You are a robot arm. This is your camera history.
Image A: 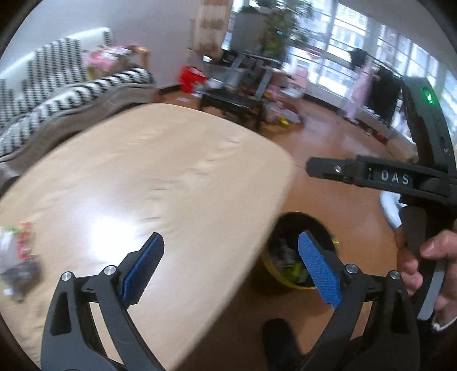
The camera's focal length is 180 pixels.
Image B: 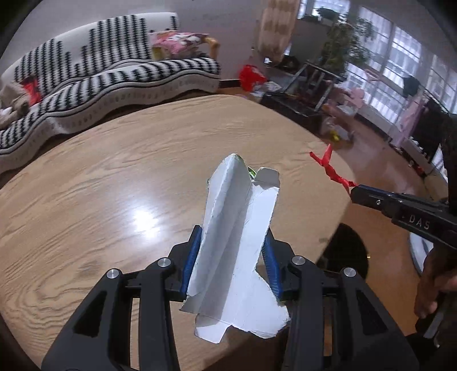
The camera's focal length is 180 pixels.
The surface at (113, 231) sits 7 inches from the camera.
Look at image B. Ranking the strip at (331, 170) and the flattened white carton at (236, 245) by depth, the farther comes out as the strip.
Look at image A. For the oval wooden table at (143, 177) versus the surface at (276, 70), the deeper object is the surface at (276, 70).
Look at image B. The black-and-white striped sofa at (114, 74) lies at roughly 25 inches from the camera.
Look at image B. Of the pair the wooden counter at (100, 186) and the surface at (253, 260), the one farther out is the wooden counter at (100, 186).
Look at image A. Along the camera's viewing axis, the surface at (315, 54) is 54 inches out.
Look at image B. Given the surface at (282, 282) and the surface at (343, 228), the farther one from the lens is the surface at (343, 228).
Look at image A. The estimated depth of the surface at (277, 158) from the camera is 14 inches.
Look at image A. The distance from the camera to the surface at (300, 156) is 48 inches.
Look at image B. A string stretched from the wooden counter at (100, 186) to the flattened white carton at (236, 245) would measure 10 inches.
